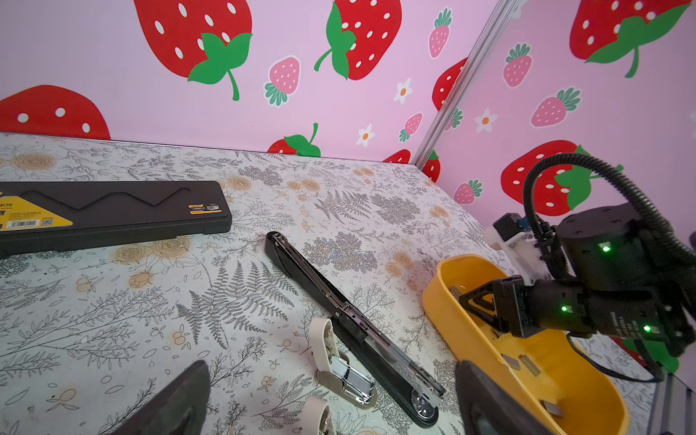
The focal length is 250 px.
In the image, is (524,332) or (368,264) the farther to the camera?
(368,264)

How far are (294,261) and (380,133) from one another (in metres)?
0.556

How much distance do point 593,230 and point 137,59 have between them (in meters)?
0.639

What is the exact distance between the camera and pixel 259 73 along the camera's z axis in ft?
1.654

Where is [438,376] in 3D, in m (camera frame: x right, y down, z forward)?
(0.114, 0.191, 0.319)

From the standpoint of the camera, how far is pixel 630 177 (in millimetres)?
557

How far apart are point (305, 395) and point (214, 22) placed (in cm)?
53.7

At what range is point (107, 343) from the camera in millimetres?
212

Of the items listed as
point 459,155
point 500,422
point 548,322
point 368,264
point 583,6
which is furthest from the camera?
point 459,155

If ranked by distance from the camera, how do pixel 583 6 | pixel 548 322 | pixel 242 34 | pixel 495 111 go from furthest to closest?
pixel 495 111 → pixel 583 6 → pixel 242 34 → pixel 548 322

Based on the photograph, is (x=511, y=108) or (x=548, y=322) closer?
(x=548, y=322)

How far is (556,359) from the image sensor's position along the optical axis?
0.378 metres

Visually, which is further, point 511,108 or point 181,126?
point 511,108

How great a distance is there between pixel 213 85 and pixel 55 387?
18.24 inches

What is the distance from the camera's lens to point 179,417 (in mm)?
69

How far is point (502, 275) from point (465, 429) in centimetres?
41.3

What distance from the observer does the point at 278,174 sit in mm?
522

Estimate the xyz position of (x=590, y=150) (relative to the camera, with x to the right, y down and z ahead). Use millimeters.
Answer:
(542, -140, 601)

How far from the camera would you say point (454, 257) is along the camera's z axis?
0.413 metres

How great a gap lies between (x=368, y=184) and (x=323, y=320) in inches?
17.64

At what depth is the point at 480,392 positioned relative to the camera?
77 mm

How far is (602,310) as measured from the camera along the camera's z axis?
26.8cm

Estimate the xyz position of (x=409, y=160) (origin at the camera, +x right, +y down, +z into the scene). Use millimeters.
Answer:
(218, -190, 931)
